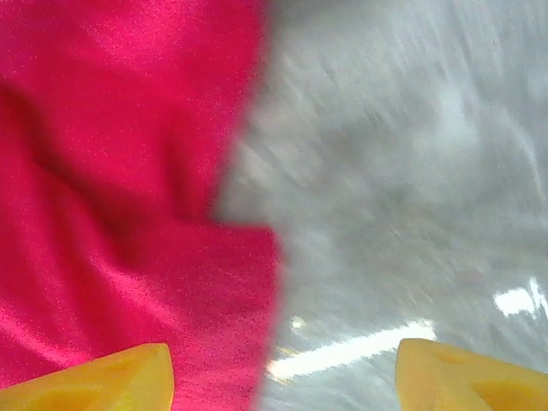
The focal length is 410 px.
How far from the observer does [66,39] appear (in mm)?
132

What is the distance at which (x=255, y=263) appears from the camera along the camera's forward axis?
134mm

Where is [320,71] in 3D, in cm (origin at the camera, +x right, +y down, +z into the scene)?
(1.4, -3.9, 11.9)

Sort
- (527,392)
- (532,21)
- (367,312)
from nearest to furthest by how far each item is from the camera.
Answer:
(527,392) → (532,21) → (367,312)

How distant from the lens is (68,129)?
0.136 m

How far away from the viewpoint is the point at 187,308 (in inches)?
5.32

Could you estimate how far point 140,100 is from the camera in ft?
0.431

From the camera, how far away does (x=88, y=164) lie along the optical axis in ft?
0.448

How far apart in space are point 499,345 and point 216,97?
0.379ft

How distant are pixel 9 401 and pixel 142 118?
0.291 feet

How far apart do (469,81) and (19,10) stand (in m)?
0.142

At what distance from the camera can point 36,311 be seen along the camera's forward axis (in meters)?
0.146

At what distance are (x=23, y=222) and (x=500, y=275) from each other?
157mm

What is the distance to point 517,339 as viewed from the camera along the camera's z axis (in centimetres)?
12.2

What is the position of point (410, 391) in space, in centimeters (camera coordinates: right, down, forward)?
(2.9, 3.9, 8.5)

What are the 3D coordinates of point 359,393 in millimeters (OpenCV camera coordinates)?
(29, 63, 135)

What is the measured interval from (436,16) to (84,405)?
0.124 metres

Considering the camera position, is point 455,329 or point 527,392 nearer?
point 527,392

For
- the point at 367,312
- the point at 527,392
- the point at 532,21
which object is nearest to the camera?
the point at 527,392

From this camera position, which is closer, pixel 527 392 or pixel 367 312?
pixel 527 392

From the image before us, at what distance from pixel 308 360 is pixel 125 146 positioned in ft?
0.306

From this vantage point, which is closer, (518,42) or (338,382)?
(518,42)

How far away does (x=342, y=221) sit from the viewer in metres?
0.126
